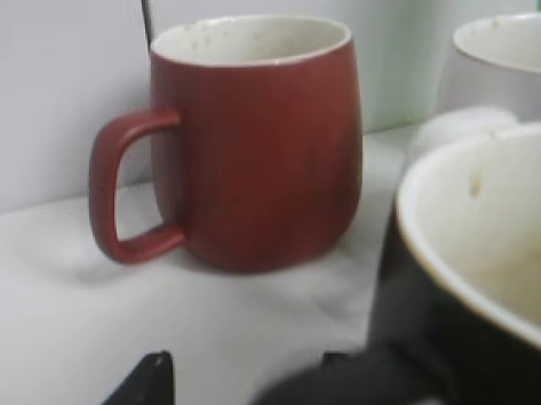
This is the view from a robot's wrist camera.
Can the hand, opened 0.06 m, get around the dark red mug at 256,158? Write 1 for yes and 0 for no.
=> 0
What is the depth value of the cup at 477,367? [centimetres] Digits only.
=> 7.4
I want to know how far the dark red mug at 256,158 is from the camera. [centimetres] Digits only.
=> 19.8
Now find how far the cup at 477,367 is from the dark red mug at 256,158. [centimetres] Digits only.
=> 13.5
